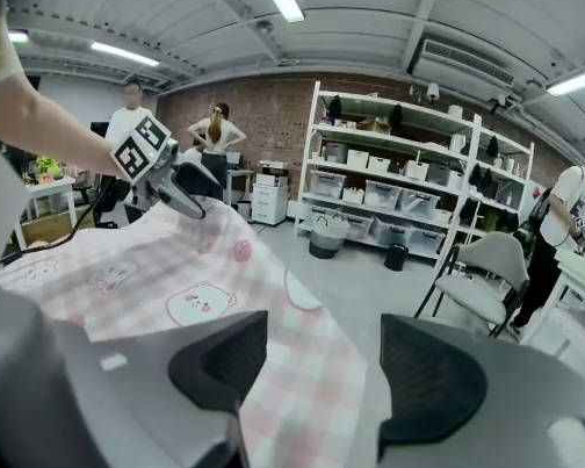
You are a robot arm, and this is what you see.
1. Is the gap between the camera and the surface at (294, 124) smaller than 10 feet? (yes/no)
yes
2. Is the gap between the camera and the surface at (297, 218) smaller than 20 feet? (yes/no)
yes
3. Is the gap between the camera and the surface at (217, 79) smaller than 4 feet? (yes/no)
no
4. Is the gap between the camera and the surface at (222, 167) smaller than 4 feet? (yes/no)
no
